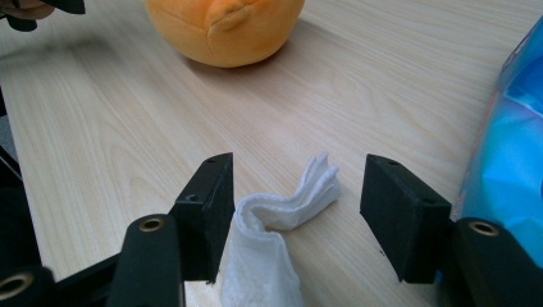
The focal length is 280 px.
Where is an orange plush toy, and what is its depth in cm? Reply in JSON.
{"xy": [227, 33], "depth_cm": 20.9}
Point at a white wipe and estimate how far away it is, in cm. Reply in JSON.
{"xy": [260, 280], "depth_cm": 13.9}
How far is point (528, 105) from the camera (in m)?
0.127
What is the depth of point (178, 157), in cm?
20.9
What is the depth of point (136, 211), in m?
0.185
